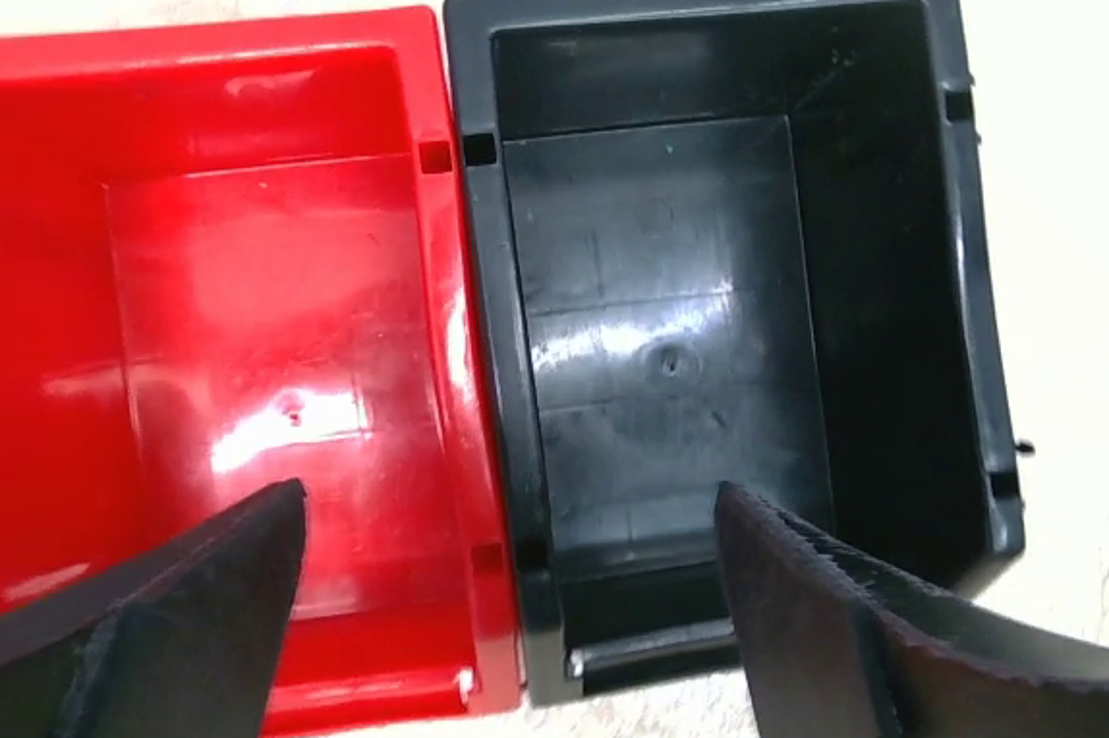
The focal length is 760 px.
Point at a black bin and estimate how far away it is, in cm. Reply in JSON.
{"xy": [723, 170], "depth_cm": 24.6}
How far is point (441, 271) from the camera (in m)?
0.16
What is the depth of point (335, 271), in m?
0.24
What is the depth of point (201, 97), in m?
0.18
